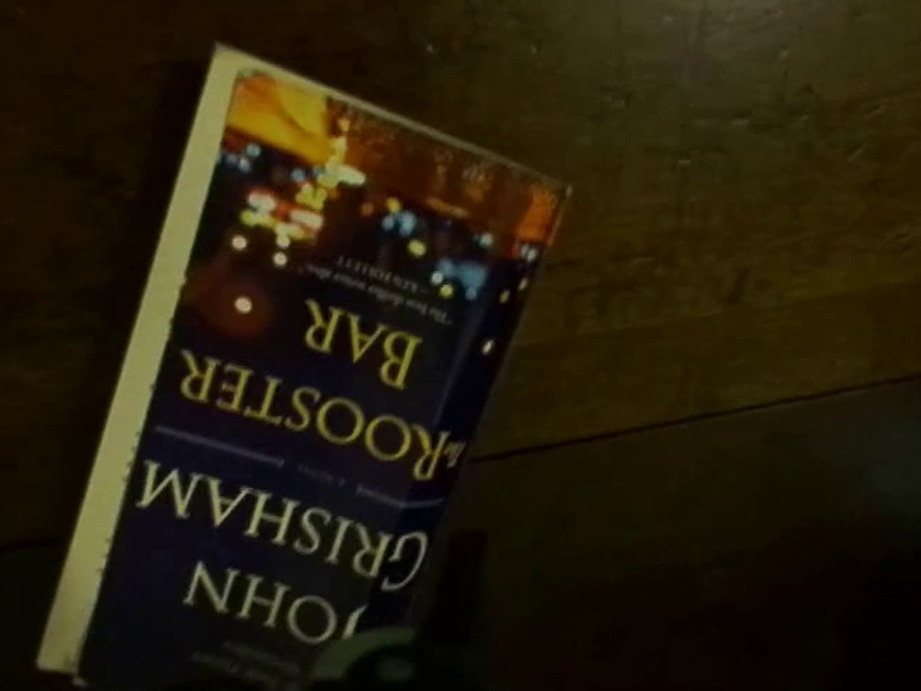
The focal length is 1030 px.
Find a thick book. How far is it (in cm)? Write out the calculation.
Pixel: (356, 234)
Endpoints: (127, 355), (463, 460)
Size in pixels = sqrt((463 - 127)**2 + (460 - 355)**2) = 352 px
Real size ~ 10.1 cm
Distance from the camera = focal length * real size / size in pixels = 1030 * 10.1 / 352 = 29.6 cm
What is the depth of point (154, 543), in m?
0.311
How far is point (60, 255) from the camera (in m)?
0.298
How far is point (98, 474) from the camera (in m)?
0.303
